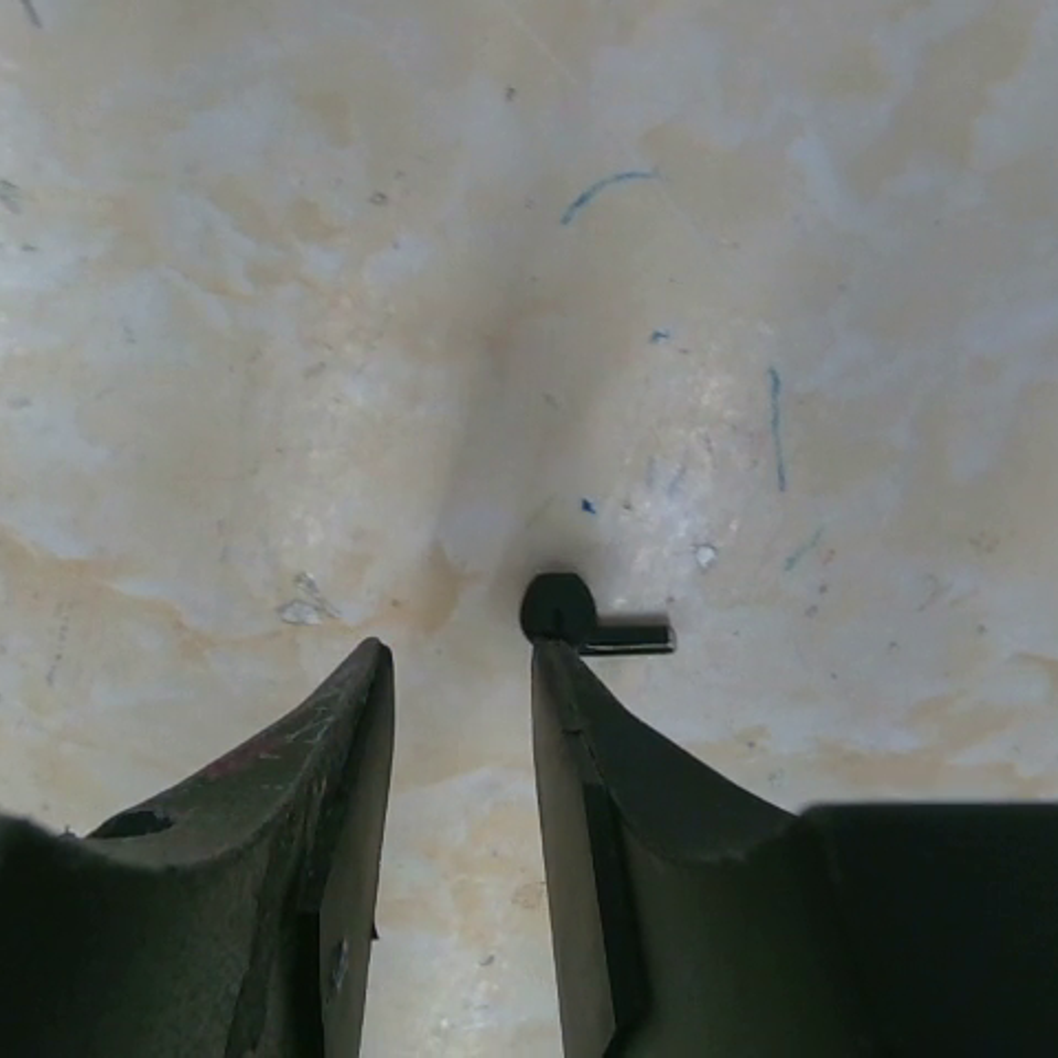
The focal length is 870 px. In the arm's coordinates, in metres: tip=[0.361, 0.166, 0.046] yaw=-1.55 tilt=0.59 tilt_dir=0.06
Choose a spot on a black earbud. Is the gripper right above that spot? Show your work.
Black earbud: pixel (560, 605)
Going straight down, the gripper lands at: (473, 591)
Offset right in the image ≈ 0.018 m
Offset up in the image ≈ -0.001 m
Image right, in the arm's axes = (cos(yaw), sin(yaw)) = (cos(-1.55), sin(-1.55)) = (0.021, -1.000)
Image up, in the arm's axes = (-sin(yaw), cos(yaw)) = (1.000, 0.021)
Move = offset right · image right + offset up · image up = 0.018 · (0.021, -1.000) + (-0.001) · (1.000, 0.021) = (-0.001, -0.018) m
Goal = tip + move = (0.361, 0.166) + (-0.001, -0.018) = (0.360, 0.148) m
Length of the move = √((-0.001)² + (-0.018)²) = 0.018 m
Lined up (within 0.02 m)? 0.018 < 0.02, so yes
